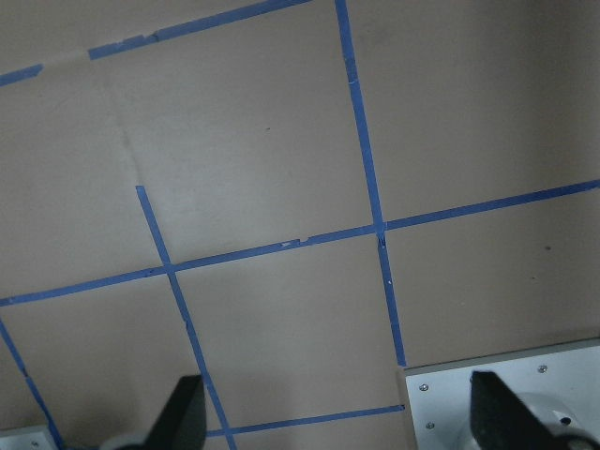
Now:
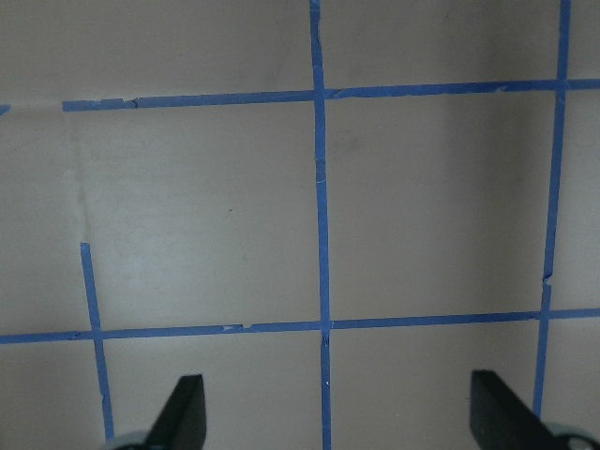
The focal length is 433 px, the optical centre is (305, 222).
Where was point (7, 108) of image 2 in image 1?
[40, 67]
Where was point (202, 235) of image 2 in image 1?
[245, 159]
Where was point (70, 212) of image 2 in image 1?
[120, 158]
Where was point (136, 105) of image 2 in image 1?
[157, 38]
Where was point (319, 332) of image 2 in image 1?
[374, 235]
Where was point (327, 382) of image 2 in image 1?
[389, 282]
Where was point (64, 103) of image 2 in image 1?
[90, 51]
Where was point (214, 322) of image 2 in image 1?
[272, 240]
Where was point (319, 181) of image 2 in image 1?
[351, 82]
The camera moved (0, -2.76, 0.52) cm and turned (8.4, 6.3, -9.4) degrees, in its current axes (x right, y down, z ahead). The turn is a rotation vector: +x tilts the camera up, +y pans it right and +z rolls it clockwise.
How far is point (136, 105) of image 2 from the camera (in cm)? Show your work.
Match in image 1: (157, 38)
Lens distortion: small
Corrected for the turn = (157, 38) rotated by (-8.4, -6.3, 9.4) degrees = (139, 78)
Parallax in y = 78 - 105 = -27 px
Pixels from centre = 78 - 222 = -144 px
Depth = (focal length × move down - pixels from centre × move ahead) / parallax = (433 × (-2.76) - (-144) × 0.52) / (-27) = (-1195.08 - (-74.88)) / (-27) = -1120.2 / (-27) = 41.5 cm
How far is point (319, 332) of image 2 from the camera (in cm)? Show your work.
Match in image 1: (374, 235)
Lens distortion: small
Corrected for the turn = (374, 235) rotated by (-8.4, -6.3, 9.4) degrees = (318, 306)
Parallax in y = 306 - 332 = -26 px
Pixels from centre = 306 - 222 = 84 px
Depth = (focal length × move down - pixels from centre × move ahead) / parallax = (433 × (-2.76) - 84 × 0.52) / (-26) = (-1195.08 - 43.68) / (-26) = -1238.76 / (-26) = 47.6 cm
